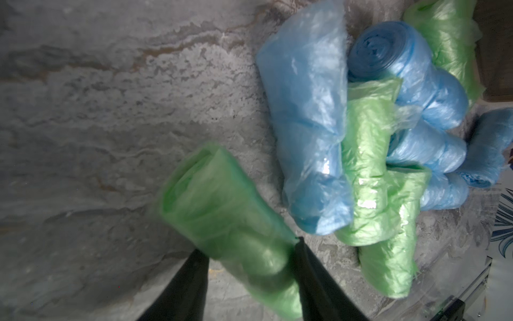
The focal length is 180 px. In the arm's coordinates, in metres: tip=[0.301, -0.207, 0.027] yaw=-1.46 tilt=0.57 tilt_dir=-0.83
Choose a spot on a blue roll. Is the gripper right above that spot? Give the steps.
Blue roll: pixel (302, 55)
Where the gripper would land: (252, 253)
Gap right in the image: about 0.018 m
Gap up in the image: about 0.091 m
Image right, in the arm's axes = (cos(yaw), sin(yaw)) = (cos(-1.46), sin(-1.46)) = (0.111, -0.994)
Image up, in the arm's axes = (-sin(yaw), cos(yaw)) = (0.994, 0.111)
Move = gap right * image right + gap up * image up = 0.018 * (0.111, -0.994) + 0.091 * (0.994, 0.111) = (0.092, -0.008) m
New position = tip + move = (0.301, -0.207) + (0.092, -0.008) = (0.393, -0.215) m
Distance to move = sqrt(0.092^2 + (-0.008)^2) = 0.092 m
Lined up (within 0.02 m)? 0.092 >= 0.02, so no
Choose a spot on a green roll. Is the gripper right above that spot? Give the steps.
Green roll: pixel (389, 266)
Where the gripper would land: (252, 253)
Gap right in the image: about 0.118 m
Gap up in the image: about -0.044 m
Image right, in the arm's axes = (cos(yaw), sin(yaw)) = (cos(-1.46), sin(-1.46)) = (0.111, -0.994)
Image up, in the arm's axes = (-sin(yaw), cos(yaw)) = (0.994, 0.111)
Move = gap right * image right + gap up * image up = 0.118 * (0.111, -0.994) + (-0.044) * (0.994, 0.111) = (-0.031, -0.122) m
New position = tip + move = (0.301, -0.207) + (-0.031, -0.122) = (0.270, -0.329) m
Distance to move = sqrt((-0.031)^2 + (-0.122)^2) = 0.126 m
Lined up (within 0.02 m)? 0.126 >= 0.02, so no
